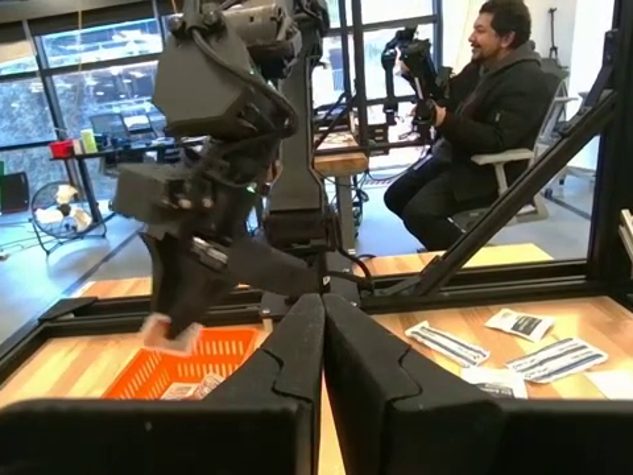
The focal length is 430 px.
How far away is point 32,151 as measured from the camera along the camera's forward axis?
14.065 feet

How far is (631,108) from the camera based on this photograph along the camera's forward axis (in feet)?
1.58

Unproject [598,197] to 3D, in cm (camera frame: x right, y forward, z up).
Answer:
(33.0, 52.6, 4.7)

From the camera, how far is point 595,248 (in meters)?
0.54

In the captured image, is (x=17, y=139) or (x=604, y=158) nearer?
(x=604, y=158)

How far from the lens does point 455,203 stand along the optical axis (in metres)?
1.92

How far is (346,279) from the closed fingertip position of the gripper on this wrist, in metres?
0.43

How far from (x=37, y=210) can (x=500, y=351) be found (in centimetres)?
428.4

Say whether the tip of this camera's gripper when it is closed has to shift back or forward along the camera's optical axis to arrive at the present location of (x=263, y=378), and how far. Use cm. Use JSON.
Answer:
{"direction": "back", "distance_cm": 4.7}

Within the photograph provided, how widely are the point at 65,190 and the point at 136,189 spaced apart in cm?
414.5

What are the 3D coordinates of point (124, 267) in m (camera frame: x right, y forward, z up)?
(-1.452, 3.116, -0.224)

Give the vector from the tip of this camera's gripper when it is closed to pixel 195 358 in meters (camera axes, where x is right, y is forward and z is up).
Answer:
(-0.133, 0.343, -0.111)

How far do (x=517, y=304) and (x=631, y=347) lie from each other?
12.3cm

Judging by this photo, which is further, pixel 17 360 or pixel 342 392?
pixel 17 360

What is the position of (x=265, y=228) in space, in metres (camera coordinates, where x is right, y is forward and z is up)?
(-0.060, 0.493, 0.010)

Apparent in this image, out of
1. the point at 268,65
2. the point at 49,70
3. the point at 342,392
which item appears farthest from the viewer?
the point at 49,70

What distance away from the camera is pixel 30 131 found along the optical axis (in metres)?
4.25

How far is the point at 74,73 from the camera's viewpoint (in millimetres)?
4127

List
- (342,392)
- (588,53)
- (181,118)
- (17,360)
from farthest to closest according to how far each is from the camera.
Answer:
(588,53) > (17,360) > (181,118) > (342,392)

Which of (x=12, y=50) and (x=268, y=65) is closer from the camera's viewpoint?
(x=268, y=65)

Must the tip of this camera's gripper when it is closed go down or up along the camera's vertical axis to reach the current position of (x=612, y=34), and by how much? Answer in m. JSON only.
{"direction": "up", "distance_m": 0.232}

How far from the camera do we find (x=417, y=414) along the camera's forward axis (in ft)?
0.17

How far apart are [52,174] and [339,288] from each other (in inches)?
188.34

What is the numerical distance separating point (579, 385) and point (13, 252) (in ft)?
14.55

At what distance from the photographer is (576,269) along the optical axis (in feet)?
1.92

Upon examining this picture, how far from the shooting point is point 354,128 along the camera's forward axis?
7.056 ft

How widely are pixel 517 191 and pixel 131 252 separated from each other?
336.6 centimetres
